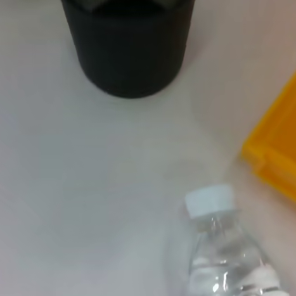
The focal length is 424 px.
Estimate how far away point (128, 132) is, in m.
0.31
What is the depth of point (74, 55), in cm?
32.0
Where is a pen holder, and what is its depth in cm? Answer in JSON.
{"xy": [128, 42], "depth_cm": 23.2}
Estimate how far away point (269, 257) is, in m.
0.29
